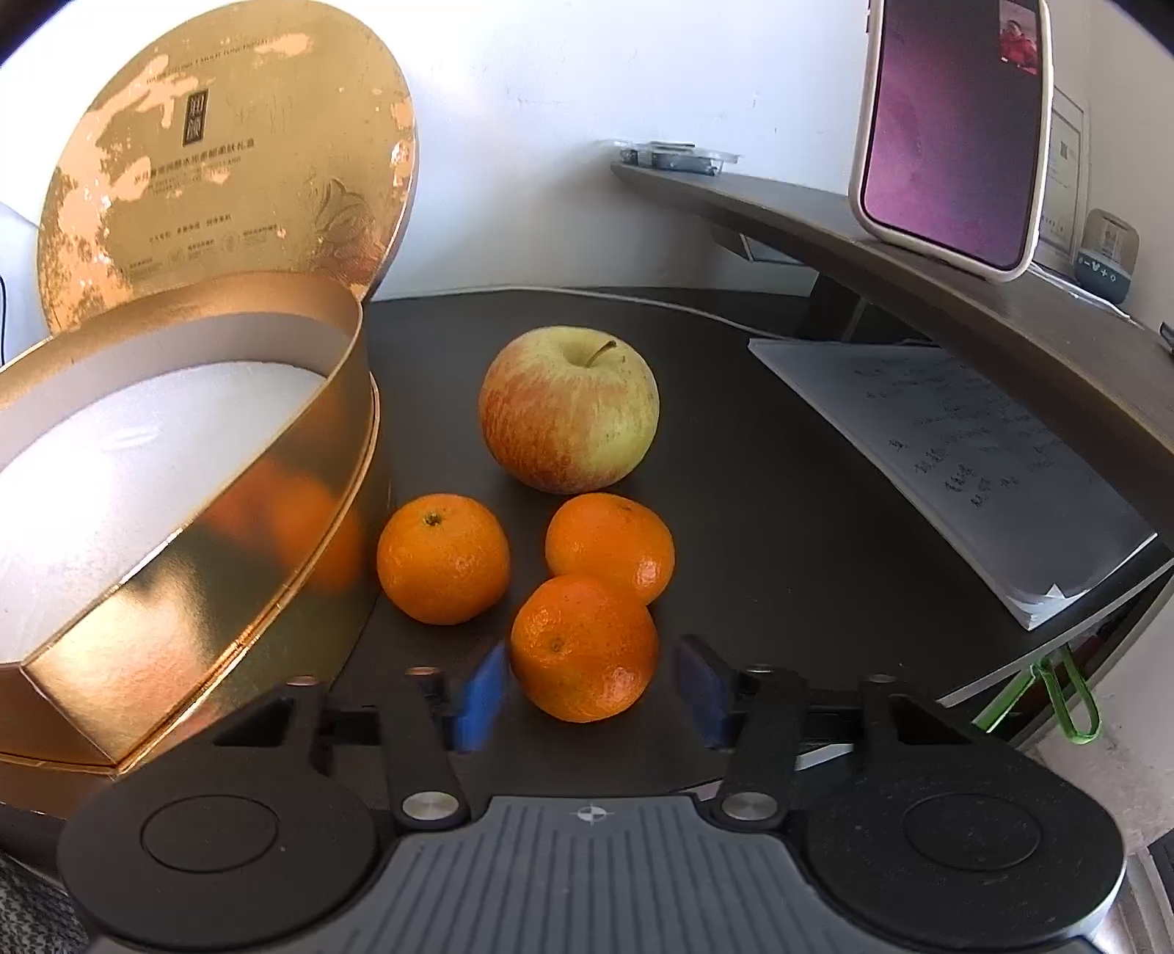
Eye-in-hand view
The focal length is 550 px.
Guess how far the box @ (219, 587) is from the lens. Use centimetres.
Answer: 10.9 cm
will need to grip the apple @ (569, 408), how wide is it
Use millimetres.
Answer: 74 mm
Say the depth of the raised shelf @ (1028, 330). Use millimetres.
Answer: 106 mm
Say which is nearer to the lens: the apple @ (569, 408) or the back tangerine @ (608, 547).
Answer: the back tangerine
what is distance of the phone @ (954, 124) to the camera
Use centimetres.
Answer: 13.8 cm
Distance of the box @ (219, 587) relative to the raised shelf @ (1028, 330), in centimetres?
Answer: 21.7 cm
